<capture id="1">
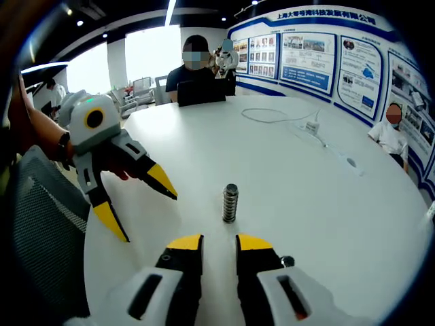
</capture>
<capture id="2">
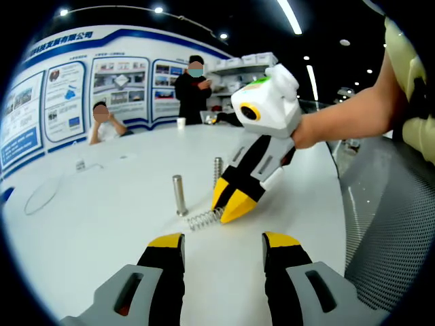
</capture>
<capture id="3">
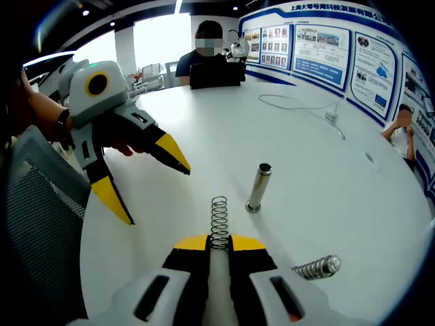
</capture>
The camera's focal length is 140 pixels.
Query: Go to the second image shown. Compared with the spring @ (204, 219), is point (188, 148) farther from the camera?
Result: yes
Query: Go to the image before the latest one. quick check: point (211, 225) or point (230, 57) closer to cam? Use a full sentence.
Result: Of point (211, 225) and point (230, 57), the shallower in depth is point (211, 225).
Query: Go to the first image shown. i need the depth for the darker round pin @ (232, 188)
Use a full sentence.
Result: The darker round pin @ (232, 188) has a depth from the camera of 0.134 metres.
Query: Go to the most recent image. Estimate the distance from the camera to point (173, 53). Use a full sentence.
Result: The depth of point (173, 53) is 3.012 metres.
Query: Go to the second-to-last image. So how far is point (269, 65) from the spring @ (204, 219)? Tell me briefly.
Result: Straight-line distance, point (269, 65) to the spring @ (204, 219): 2.470 metres.
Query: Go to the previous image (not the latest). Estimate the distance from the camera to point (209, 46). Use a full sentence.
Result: The distance between the camera and point (209, 46) comes out to 2.379 metres.
